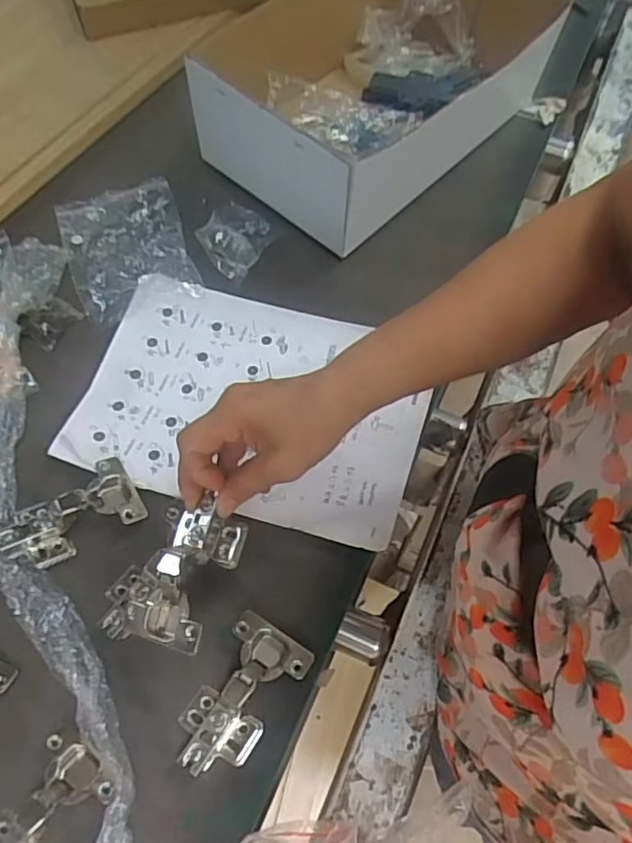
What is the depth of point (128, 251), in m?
0.573
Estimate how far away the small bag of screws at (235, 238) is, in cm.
57.1
